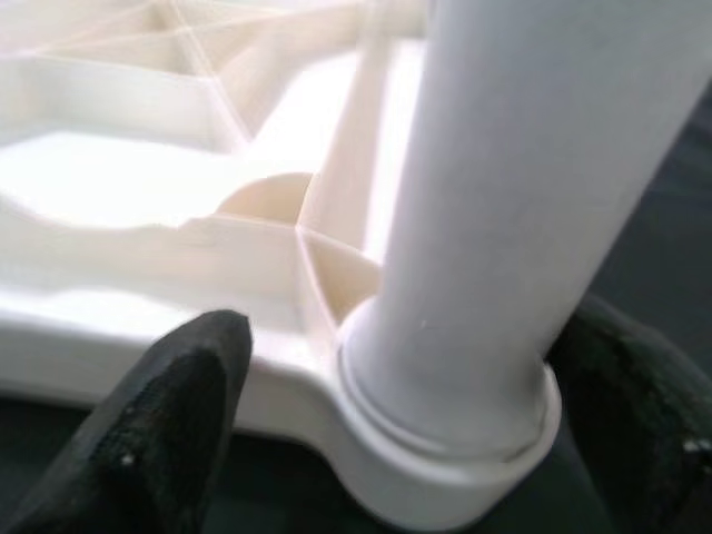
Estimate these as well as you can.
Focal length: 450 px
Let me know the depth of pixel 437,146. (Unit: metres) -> I'd say 0.060 metres.
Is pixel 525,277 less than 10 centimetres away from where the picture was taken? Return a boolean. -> True
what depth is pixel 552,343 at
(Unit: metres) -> The depth is 0.081 metres.
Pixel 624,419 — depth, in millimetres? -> I'd estimate 70 millimetres.
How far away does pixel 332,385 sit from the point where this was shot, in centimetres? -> Close to 9.2 centimetres.
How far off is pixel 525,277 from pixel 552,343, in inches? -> Looks like 0.9 inches.
